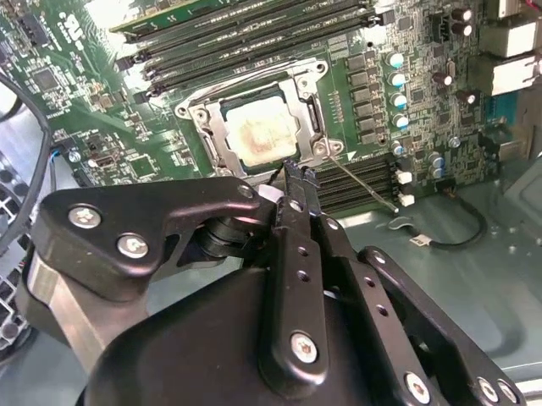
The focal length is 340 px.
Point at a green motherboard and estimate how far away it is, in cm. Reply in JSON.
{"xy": [155, 90], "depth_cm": 21.2}
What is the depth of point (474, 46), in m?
0.204
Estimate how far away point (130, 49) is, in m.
0.198
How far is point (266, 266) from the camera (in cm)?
9.3
